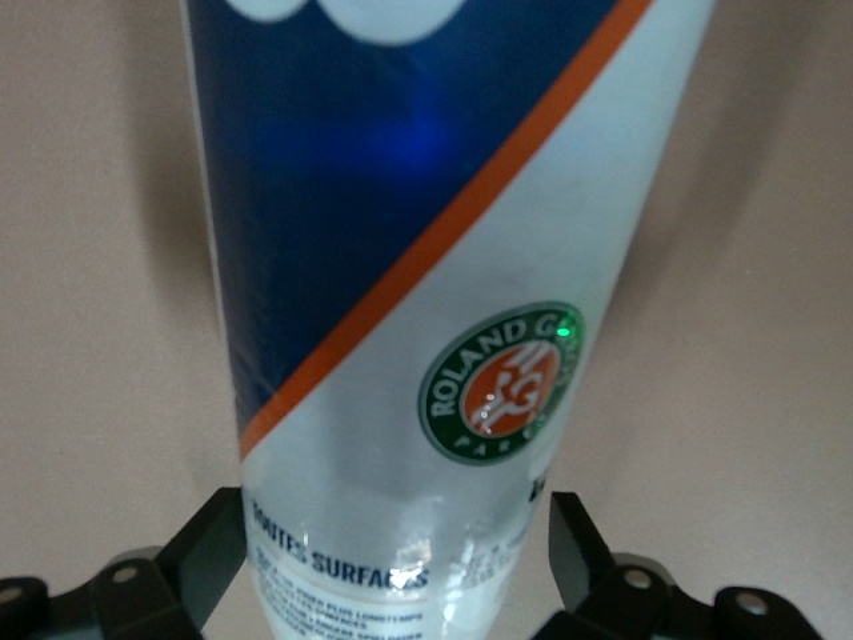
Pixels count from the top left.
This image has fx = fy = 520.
three-part end effector move to the tube at (415, 295) = Right by 0.9 centimetres, up by 7.5 centimetres, back by 9.3 centimetres
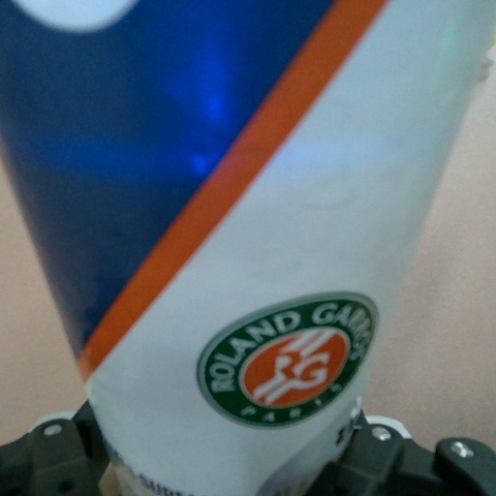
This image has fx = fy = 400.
three-part end effector move to the blue-and-white ball can at (229, 238) = Right by 0.7 centimetres, up by 7.3 centimetres, back by 9.7 centimetres
